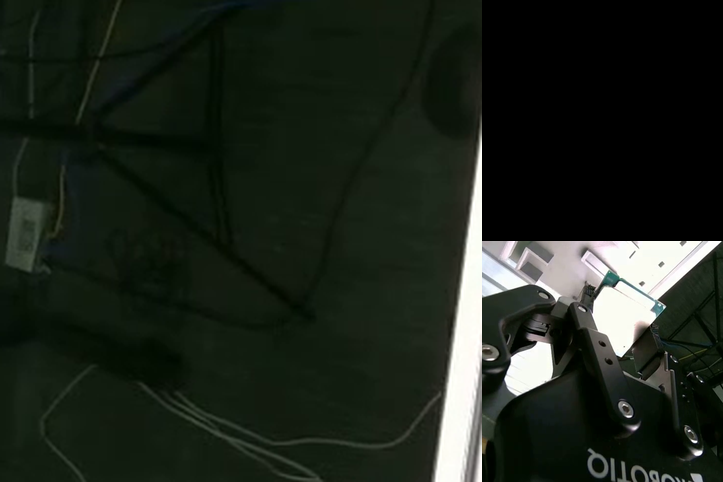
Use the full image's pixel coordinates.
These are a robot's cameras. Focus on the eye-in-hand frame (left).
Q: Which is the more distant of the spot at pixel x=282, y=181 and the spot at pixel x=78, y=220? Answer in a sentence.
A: Comparing how far the spot at pixel x=282, y=181 and the spot at pixel x=78, y=220 are from the camera, the farther is the spot at pixel x=78, y=220.
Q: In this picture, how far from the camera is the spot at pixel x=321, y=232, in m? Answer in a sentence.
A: The z-distance from the camera to the spot at pixel x=321, y=232 is 1.001 m.
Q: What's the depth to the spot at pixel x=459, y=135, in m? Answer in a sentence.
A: In this image, the depth of the spot at pixel x=459, y=135 is roughly 0.920 m.
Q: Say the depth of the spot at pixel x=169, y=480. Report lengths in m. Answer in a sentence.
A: The distance from the camera to the spot at pixel x=169, y=480 is 1.150 m.
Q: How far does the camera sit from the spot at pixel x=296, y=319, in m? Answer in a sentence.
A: The spot at pixel x=296, y=319 lies at roughly 1.028 m from the camera.
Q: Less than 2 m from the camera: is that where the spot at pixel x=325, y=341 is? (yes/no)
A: yes
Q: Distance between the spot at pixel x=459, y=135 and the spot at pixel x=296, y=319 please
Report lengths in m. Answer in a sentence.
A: A straight line from the spot at pixel x=459, y=135 to the spot at pixel x=296, y=319 would be 0.316 m long.
